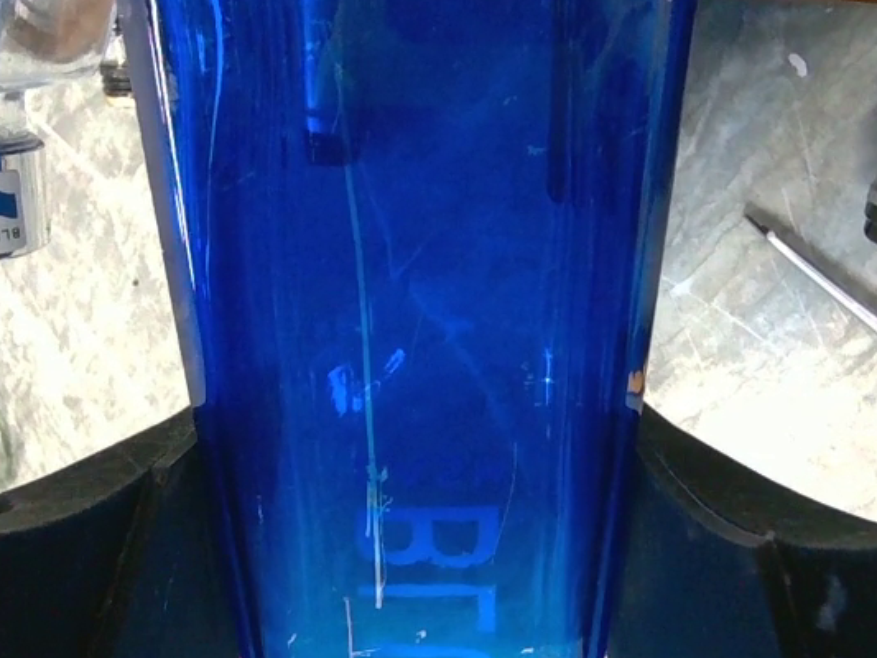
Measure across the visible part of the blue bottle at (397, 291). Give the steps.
Physical span ≈ 6.2 cm
Edges: (173, 291), (654, 291)
Span in the image = 654 - 173 = 481 px
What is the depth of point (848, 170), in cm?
22.9
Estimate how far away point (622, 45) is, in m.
0.079
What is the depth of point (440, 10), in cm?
7.6
